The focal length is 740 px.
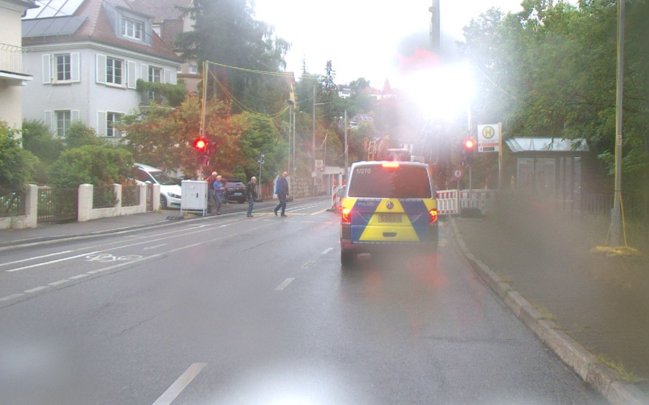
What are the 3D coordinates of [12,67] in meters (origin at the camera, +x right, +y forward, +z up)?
(-12.87, 31.28, 5.31)

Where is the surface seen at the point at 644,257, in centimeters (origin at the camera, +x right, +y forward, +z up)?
(447, 1021, -74)

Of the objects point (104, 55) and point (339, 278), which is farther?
point (104, 55)

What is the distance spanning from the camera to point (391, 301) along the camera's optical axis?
9.58 metres

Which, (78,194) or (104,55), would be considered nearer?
(78,194)

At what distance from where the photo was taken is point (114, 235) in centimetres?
1967

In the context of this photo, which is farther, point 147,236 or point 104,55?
point 104,55

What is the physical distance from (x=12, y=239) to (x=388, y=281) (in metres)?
9.52

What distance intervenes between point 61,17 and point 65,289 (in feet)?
123

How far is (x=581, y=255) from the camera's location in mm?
12012

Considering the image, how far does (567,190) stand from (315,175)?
4637cm

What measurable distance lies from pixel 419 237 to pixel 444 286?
7.24ft

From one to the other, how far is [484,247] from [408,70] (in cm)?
1383

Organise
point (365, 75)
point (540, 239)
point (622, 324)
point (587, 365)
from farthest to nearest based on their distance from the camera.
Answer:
point (365, 75)
point (540, 239)
point (622, 324)
point (587, 365)

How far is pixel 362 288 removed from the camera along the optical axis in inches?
431

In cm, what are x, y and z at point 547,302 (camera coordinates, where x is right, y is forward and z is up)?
(252, 833, -108)

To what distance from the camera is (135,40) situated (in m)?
45.5

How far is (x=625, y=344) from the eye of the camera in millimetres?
6374

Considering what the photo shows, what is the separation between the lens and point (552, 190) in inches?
997

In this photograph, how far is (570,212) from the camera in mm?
22558

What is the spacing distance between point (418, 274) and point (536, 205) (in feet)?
44.5

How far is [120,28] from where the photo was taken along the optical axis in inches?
1739

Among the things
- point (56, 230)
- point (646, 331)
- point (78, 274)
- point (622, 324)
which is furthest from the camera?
point (56, 230)
